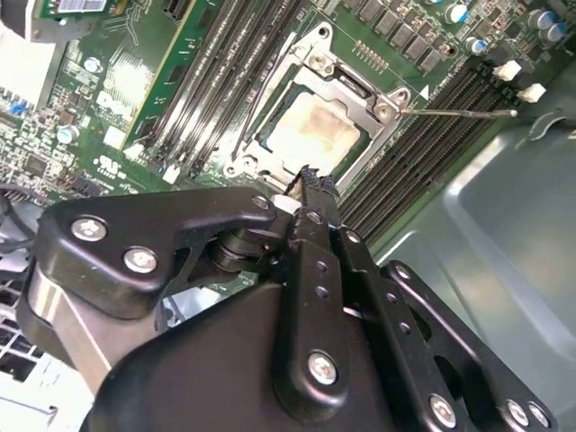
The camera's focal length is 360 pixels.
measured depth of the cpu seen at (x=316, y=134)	20.3 cm
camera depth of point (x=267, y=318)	7.6 cm
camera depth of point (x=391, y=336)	7.9 cm
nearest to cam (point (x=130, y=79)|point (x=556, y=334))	point (x=556, y=334)
